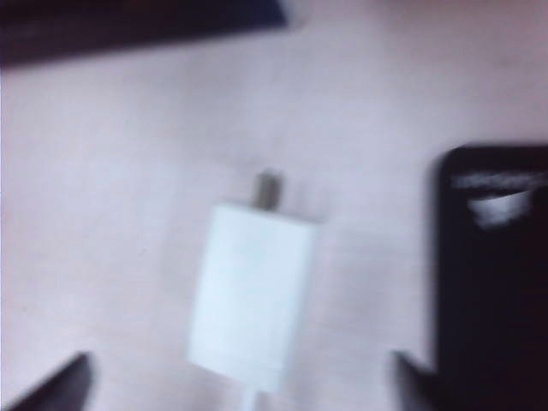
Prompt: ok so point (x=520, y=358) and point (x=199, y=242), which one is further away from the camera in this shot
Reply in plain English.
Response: My answer is point (x=199, y=242).

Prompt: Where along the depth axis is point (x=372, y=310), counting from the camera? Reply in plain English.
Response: About 169mm.

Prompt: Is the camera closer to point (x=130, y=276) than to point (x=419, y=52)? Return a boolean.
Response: false

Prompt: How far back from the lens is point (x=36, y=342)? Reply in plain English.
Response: Somewhere near 228mm.

